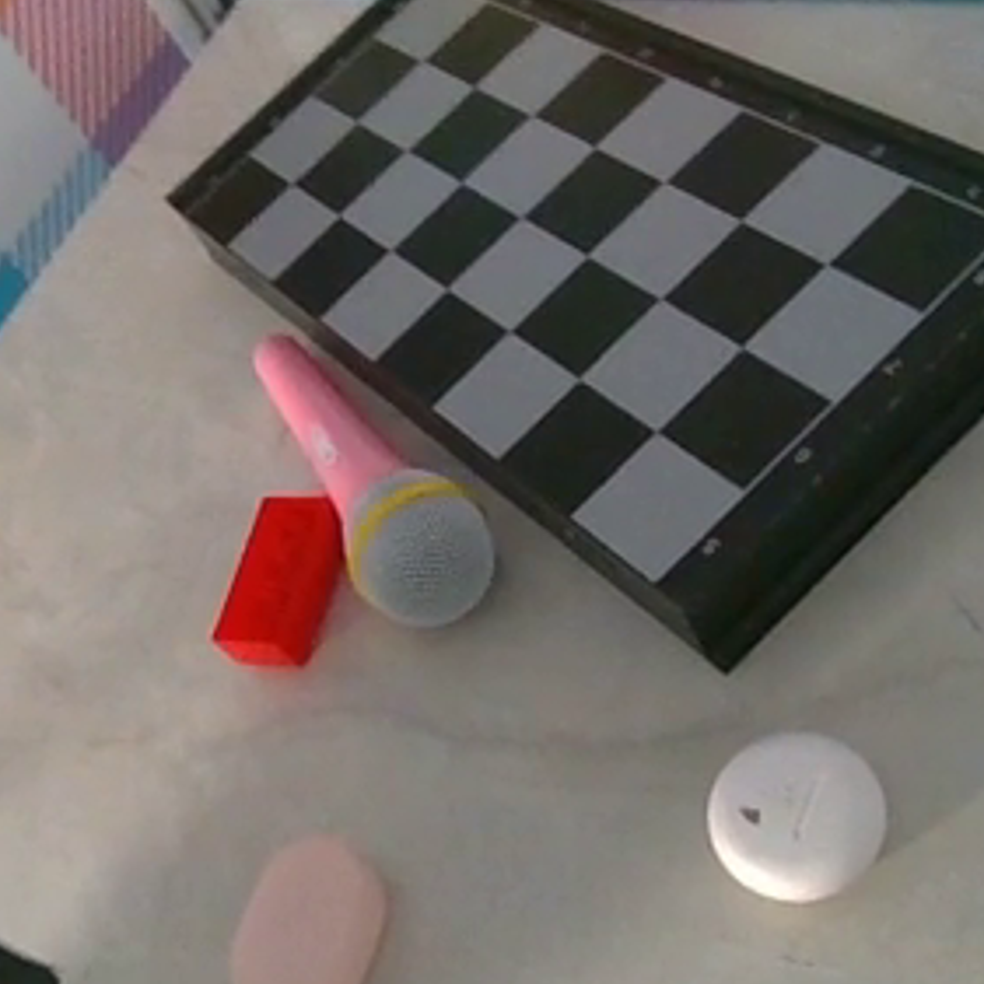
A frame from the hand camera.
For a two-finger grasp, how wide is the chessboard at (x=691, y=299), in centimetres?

18.4 cm

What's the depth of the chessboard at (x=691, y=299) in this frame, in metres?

0.469 m

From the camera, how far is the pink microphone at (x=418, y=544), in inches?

18.4 in

